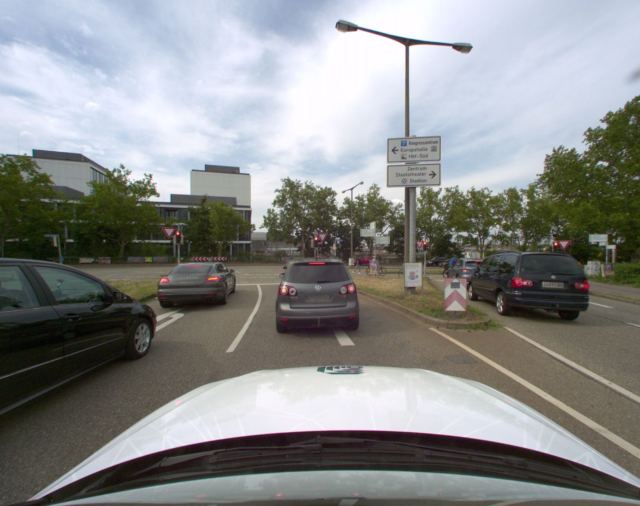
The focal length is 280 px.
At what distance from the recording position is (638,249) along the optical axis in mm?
14526

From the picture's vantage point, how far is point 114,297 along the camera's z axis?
4036 mm

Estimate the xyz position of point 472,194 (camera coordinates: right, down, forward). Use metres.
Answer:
(28.68, -10.70, 51.47)

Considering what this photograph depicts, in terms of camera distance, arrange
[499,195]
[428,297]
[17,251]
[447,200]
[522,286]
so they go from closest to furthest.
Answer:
[522,286], [428,297], [17,251], [447,200], [499,195]

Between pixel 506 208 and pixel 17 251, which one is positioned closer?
pixel 17 251

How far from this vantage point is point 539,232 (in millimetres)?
54073

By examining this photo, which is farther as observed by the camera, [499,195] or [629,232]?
[499,195]

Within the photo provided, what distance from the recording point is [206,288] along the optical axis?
28.2ft

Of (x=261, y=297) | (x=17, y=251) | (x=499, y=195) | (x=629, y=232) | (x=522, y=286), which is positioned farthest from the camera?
(x=499, y=195)

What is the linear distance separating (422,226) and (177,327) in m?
51.1

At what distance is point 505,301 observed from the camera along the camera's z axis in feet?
23.1

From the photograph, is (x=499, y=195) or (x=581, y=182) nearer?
(x=581, y=182)

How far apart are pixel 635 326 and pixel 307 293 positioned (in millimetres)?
7686

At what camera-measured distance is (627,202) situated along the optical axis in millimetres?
32877

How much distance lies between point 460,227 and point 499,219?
10289 mm

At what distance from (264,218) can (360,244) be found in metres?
15.8

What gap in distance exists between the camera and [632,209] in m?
30.4

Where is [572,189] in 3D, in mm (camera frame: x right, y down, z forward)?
(31162, -7689, 33107)

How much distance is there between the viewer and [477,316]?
613 centimetres

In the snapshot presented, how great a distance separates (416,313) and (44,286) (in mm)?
6611

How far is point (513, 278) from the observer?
6.71 m

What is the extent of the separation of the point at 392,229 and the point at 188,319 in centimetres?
4301

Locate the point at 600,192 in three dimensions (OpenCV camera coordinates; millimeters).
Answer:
(32937, -6938, 31277)
